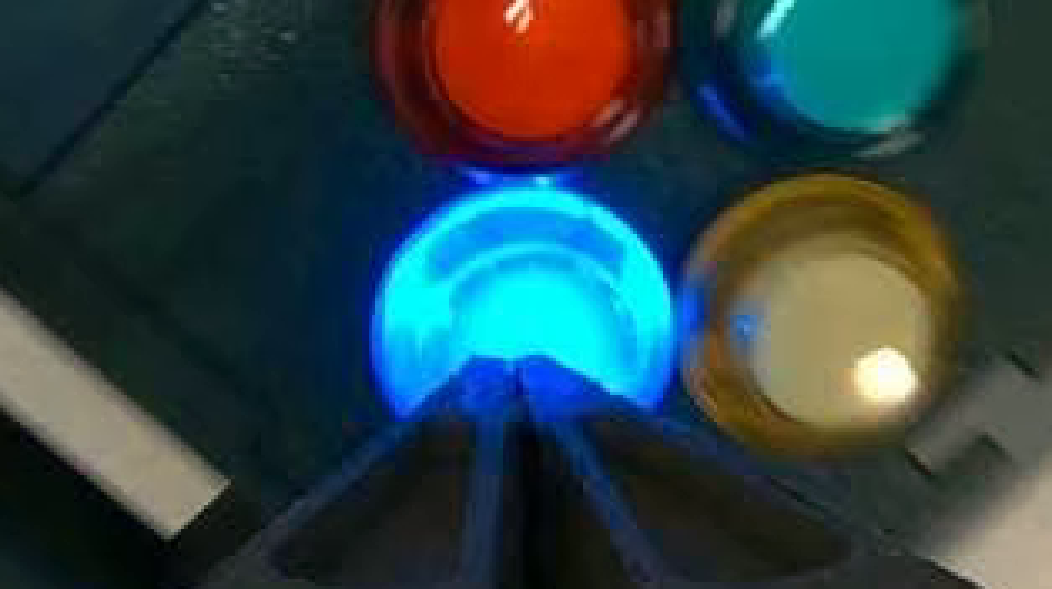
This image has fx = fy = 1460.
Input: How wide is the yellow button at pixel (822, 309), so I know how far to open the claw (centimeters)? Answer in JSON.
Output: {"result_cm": 2.8}
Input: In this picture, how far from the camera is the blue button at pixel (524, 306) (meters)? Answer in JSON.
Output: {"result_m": 0.152}
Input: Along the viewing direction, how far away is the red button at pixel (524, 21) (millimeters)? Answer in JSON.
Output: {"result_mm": 144}
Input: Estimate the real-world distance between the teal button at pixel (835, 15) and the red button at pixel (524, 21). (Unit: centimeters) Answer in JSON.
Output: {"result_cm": 3.2}
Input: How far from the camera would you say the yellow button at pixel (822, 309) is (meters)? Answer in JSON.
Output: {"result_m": 0.156}
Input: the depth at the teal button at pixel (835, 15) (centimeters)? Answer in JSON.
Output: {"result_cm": 14.6}
